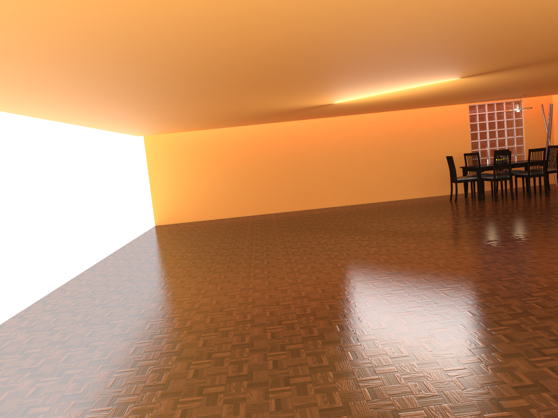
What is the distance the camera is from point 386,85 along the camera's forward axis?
5083 mm

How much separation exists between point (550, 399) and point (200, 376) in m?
1.60

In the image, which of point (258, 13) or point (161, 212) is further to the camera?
point (161, 212)

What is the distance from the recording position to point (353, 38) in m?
2.77

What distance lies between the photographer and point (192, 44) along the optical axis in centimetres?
252

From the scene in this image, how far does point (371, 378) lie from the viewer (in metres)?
2.29

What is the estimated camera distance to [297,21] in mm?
2294

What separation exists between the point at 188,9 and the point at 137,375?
1861mm

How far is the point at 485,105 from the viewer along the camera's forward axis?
9.44m

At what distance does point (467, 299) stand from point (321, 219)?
15.6 ft

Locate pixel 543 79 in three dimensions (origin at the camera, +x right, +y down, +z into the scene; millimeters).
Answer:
(3325, -1630, 6087)

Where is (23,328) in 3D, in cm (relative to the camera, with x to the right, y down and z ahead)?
(-192, 90, 364)

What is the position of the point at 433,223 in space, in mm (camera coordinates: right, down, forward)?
(2048, 199, 6405)

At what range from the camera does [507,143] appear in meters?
9.53

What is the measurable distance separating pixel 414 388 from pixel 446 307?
112 cm

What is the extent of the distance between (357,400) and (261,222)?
628cm

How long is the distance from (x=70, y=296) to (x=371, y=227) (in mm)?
3910

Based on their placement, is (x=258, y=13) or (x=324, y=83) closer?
(x=258, y=13)

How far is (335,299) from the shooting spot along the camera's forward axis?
3582 millimetres

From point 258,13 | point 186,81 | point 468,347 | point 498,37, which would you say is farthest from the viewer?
point 186,81

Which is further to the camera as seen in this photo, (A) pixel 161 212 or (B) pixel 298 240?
(A) pixel 161 212

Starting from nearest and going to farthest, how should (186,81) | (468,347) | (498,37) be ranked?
(468,347)
(498,37)
(186,81)

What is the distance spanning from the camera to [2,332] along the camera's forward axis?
11.8ft
